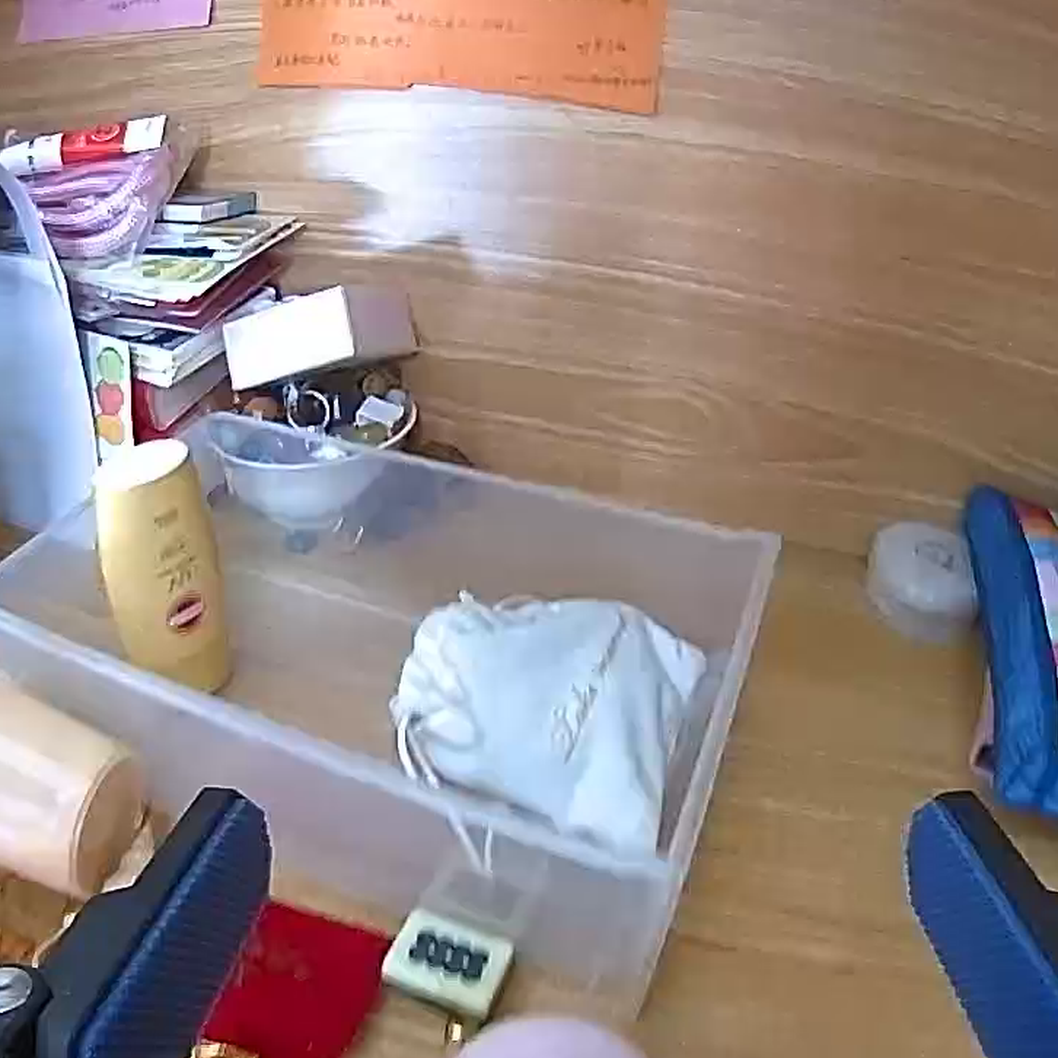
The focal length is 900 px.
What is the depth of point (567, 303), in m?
0.430
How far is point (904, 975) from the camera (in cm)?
26.2
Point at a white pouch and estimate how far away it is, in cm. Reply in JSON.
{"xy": [553, 707], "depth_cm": 28.4}
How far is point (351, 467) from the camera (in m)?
0.367
